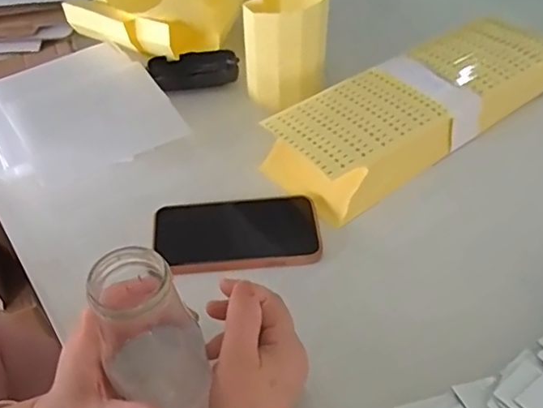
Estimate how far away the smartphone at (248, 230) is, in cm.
51.0
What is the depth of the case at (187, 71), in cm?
68.8
